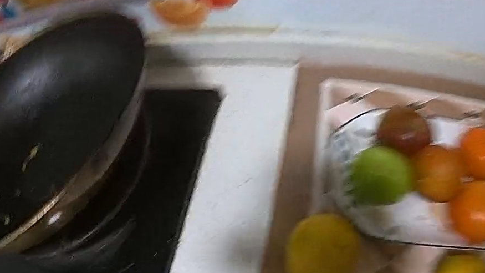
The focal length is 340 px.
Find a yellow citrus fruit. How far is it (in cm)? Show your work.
Position in the image: (323, 242)
Edges: (286, 248), (359, 248)
Span in the image = 359 - 286 = 73 px
Real span: about 6.3 cm
Distance from the camera = focal length * real span / span in the image = 340 * 6.3 / 73 = 29.3 cm
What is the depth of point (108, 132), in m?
0.243
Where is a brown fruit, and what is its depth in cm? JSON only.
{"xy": [403, 129], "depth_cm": 30.5}
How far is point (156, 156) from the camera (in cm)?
40.2
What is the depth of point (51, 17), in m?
0.437
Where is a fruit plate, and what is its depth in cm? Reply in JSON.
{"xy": [413, 220], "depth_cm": 31.4}
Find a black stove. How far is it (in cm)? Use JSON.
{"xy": [126, 259], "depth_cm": 34.1}
